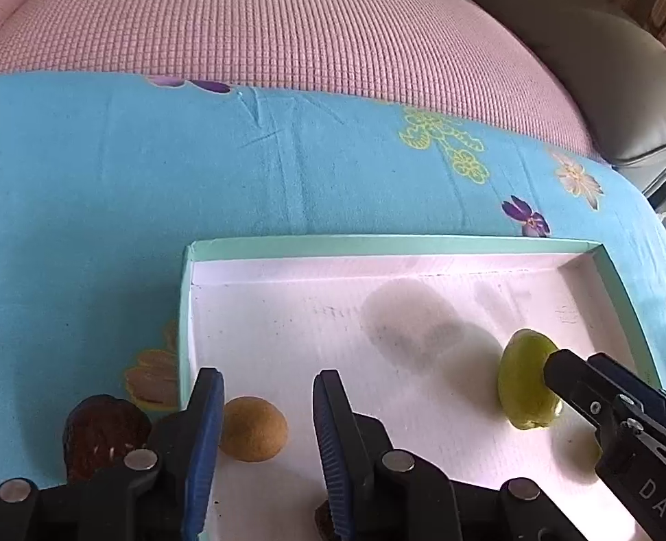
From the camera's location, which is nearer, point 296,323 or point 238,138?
point 296,323

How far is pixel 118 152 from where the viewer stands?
0.671 ft

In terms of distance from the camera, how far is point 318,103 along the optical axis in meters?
0.286

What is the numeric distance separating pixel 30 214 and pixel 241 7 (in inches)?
11.19

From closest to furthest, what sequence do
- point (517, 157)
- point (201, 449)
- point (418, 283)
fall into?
point (201, 449)
point (418, 283)
point (517, 157)

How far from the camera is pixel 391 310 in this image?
0.211 m

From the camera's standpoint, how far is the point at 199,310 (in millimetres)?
176

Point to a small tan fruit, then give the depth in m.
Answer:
(252, 430), 0.142 m

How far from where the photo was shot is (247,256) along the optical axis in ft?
0.578

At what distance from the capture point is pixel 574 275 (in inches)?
11.18

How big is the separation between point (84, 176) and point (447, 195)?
0.735 ft

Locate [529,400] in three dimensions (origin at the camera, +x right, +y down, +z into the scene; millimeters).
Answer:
(94, 60, 177)

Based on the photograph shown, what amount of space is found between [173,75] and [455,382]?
29.4 centimetres

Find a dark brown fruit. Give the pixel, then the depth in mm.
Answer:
[105,435], 116 mm

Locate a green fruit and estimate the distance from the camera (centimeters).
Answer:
(527, 387), 17.8 centimeters

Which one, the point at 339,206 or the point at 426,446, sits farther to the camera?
the point at 339,206

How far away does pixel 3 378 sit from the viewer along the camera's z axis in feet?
0.428

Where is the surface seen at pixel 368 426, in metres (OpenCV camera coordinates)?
(0.009, 0.037, 0.096)

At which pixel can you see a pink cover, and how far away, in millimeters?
(256, 14), 334 millimeters

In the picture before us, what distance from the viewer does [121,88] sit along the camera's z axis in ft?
0.756

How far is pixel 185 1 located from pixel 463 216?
0.310 meters
